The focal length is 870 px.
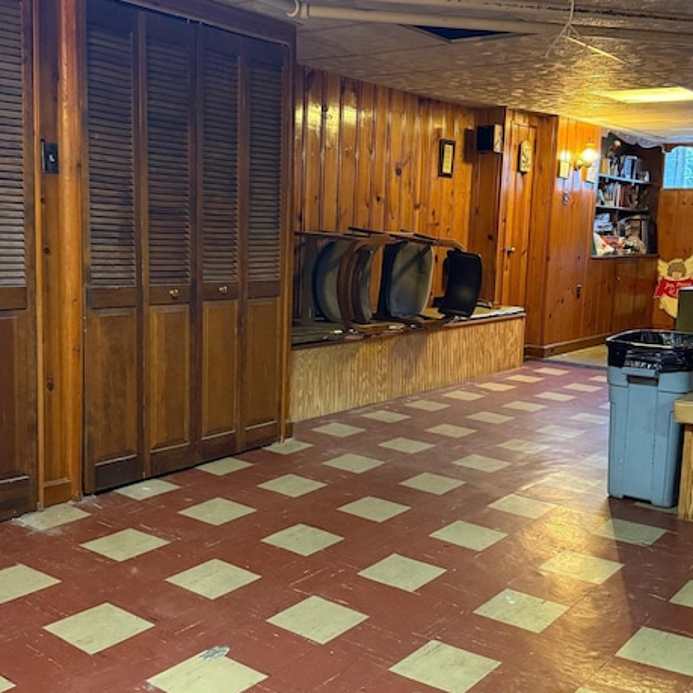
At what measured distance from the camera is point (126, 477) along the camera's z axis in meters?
4.40

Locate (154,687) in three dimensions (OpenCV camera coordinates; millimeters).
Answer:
(-559, 995, 2527)

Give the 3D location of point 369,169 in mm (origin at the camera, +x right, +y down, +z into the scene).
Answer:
(192, -1487, 7342)

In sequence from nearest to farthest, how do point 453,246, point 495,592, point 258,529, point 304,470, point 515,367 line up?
1. point 495,592
2. point 258,529
3. point 304,470
4. point 453,246
5. point 515,367

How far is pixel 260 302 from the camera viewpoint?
16.7ft

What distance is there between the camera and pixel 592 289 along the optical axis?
9.80 metres

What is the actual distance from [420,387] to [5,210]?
399cm

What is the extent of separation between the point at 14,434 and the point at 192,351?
107 centimetres

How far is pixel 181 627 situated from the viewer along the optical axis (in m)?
2.91

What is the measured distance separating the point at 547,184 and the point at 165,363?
5450 millimetres

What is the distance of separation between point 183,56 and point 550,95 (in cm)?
392

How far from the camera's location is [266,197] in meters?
5.04

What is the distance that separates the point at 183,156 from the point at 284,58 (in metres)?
0.98

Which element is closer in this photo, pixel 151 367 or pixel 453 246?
pixel 151 367

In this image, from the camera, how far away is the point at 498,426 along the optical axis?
594 centimetres

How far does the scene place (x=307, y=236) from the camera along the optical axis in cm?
650

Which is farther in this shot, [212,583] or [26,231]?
[26,231]

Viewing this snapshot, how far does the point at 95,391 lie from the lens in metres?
4.22

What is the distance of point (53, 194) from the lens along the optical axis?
398 cm

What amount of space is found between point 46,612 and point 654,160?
33.2ft

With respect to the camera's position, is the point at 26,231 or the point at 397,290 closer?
the point at 26,231

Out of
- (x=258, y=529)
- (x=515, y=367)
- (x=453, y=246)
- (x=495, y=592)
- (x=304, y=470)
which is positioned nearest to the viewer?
(x=495, y=592)

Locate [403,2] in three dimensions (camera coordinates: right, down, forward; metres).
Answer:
(0.27, -1.61, 4.09)
